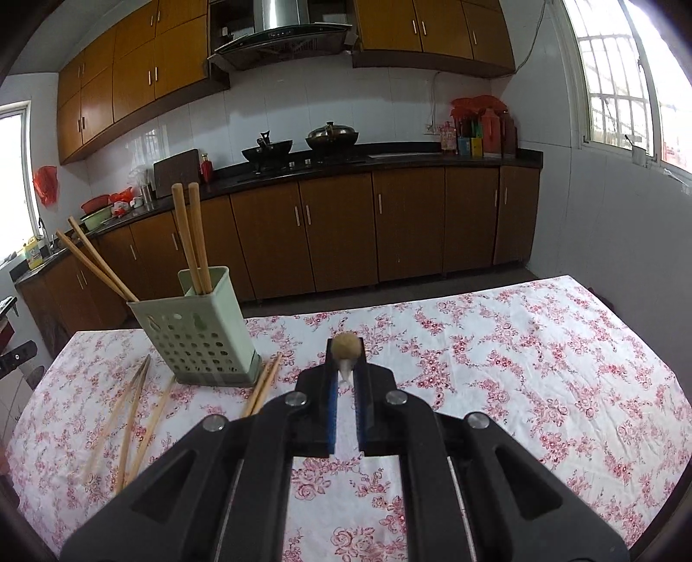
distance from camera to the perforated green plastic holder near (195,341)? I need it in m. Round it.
0.3
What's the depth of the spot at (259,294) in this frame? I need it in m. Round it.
1.5
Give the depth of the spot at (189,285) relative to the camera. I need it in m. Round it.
0.3
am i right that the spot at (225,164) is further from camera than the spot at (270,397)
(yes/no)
Yes.
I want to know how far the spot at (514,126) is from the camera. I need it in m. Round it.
1.3
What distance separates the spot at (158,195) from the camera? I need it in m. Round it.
1.6
